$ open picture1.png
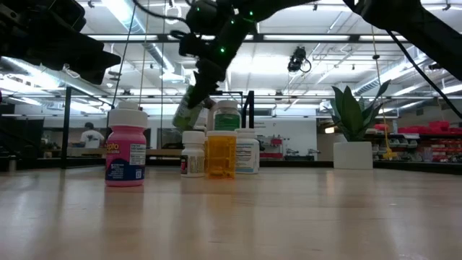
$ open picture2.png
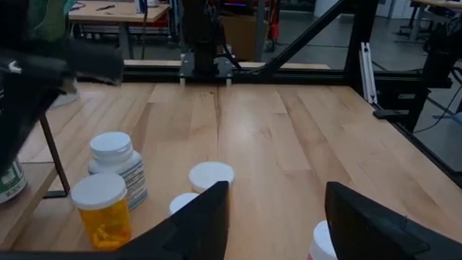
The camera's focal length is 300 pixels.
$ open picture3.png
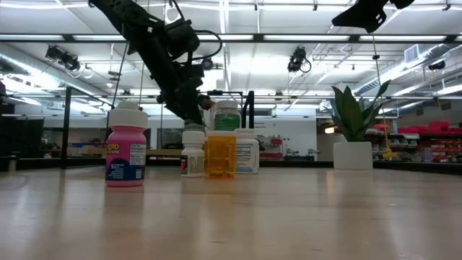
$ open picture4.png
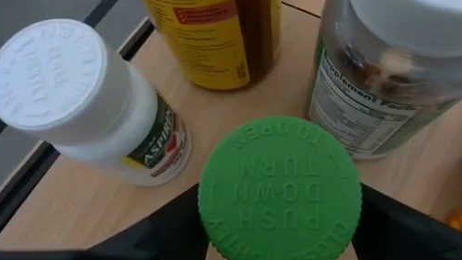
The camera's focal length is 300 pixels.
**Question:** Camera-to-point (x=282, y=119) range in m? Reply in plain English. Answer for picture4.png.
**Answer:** Estimated at 0.083 m.

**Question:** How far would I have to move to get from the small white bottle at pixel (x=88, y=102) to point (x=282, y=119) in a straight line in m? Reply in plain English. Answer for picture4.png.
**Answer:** That's roughly 0.064 m.

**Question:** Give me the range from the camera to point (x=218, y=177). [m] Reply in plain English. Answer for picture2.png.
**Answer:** Looks like 0.293 m.

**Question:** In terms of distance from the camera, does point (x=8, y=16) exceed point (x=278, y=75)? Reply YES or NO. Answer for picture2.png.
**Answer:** NO

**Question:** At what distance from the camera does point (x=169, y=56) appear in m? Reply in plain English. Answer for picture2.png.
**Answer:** About 3.407 m.

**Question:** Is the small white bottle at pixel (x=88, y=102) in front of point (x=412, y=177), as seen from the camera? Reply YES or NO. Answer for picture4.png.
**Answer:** YES

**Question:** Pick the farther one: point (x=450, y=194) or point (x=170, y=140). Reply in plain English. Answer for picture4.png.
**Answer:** Point (x=450, y=194) is farther.

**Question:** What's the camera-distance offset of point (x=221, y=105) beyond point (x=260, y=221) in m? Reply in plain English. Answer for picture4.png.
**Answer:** 0.121 m, approximately.

